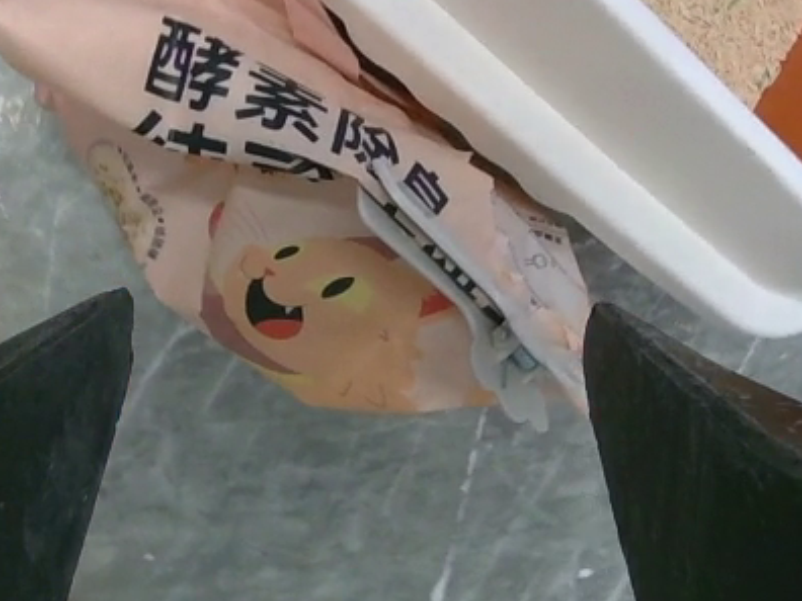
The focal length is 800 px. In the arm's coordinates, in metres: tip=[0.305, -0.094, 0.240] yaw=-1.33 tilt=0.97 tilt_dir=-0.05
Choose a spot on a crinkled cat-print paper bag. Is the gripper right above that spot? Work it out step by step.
Crinkled cat-print paper bag: pixel (294, 213)
Where the gripper would land: (226, 281)
Offset right in the picture ≈ 0.016 m
Offset up in the picture ≈ 0.022 m
Picture right, in the arm's axes = (cos(yaw), sin(yaw)) = (cos(-1.33), sin(-1.33)) = (0.238, -0.971)
Picture up, in the arm's axes = (-sin(yaw), cos(yaw)) = (0.971, 0.238)
Move = offset right × picture right + offset up × picture up = 0.016 × (0.238, -0.971) + 0.022 × (0.971, 0.238) = (0.025, -0.010) m
Goal = tip + move = (0.305, -0.094) + (0.025, -0.010) = (0.330, -0.104) m
Distance to move = √(0.025² + (-0.010)²) = 0.027 m
Lined up (within 0.02 m)? 0.027 ≥ 0.02, so no
